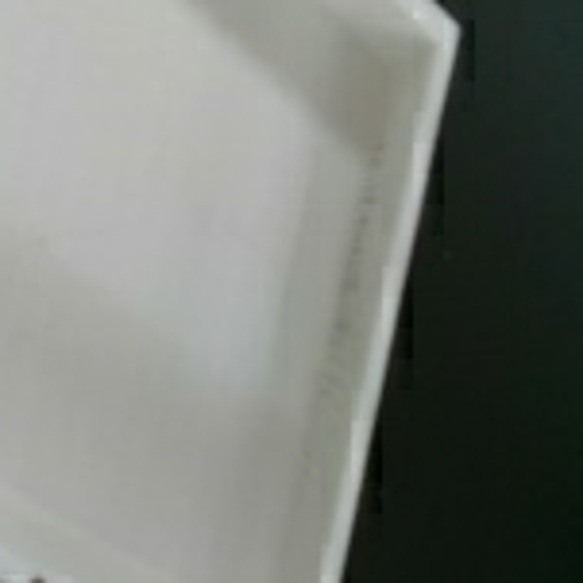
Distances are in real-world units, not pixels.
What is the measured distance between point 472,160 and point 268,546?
0.455ft

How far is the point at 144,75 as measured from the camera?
215mm

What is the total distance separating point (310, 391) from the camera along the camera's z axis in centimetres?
23.4

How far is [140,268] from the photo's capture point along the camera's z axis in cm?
21.7

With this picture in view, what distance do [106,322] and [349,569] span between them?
4.94 inches

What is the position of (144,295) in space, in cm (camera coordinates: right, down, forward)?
(-5.3, 0.1, 21.8)

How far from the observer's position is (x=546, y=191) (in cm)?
29.9

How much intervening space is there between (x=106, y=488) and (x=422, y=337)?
0.14 m

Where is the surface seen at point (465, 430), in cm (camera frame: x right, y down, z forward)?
(8.1, 3.7, 28.9)

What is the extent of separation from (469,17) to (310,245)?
0.10 meters

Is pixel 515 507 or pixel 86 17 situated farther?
pixel 515 507

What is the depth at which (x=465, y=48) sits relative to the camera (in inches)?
11.06

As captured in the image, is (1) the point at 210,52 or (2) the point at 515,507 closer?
(1) the point at 210,52

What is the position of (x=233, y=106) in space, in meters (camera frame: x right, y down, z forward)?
(-0.021, -0.038, 0.224)

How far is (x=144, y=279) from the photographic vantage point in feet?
0.71

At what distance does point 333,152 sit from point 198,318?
62 mm

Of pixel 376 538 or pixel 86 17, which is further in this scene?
pixel 376 538

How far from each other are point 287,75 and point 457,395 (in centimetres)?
12.2

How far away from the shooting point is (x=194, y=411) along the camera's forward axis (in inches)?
8.83

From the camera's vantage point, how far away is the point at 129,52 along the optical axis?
214 mm

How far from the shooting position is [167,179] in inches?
8.62
